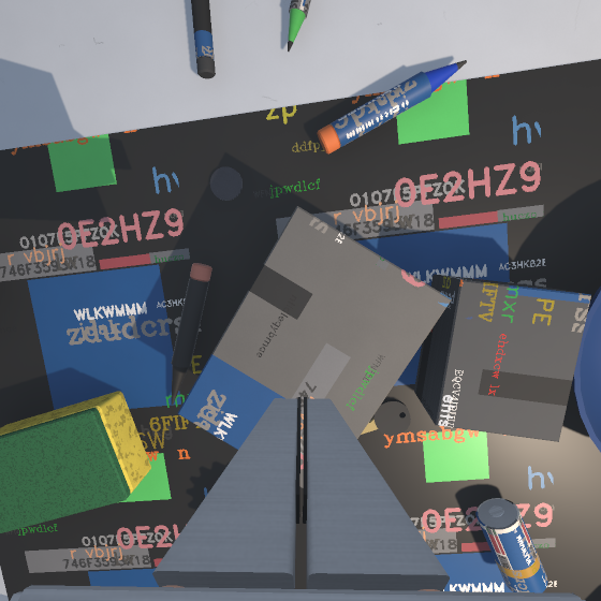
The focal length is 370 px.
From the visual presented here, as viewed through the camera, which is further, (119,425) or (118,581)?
(118,581)

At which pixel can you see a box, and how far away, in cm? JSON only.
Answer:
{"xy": [313, 334], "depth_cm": 18.2}

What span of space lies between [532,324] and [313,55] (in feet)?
0.640

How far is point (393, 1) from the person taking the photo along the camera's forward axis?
21.3cm

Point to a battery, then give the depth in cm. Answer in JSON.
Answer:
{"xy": [511, 545], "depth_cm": 22.4}

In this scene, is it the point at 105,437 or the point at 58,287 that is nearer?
the point at 105,437

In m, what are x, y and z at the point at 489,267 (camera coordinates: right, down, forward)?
(0.118, -0.020, 0.228)

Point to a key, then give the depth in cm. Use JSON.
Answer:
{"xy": [390, 419], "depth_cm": 24.2}

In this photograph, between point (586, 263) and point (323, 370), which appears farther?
point (586, 263)

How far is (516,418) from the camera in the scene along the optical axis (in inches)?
7.48

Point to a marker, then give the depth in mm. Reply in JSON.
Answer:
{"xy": [189, 324], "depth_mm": 234}

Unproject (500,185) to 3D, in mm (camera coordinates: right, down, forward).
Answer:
(121, -70, 222)

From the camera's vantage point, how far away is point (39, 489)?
0.231m

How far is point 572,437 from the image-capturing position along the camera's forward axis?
0.783 ft

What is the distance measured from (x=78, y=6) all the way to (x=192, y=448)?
29.2 centimetres

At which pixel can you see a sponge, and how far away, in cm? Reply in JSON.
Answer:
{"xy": [69, 462], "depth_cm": 22.7}

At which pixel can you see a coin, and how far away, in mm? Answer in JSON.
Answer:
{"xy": [225, 184], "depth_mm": 231}

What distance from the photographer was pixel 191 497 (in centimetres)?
26.3

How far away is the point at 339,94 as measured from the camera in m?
0.222

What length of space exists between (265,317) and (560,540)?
25.5 cm

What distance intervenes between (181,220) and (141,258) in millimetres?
37

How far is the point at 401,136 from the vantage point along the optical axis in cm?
22.2

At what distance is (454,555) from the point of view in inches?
10.05
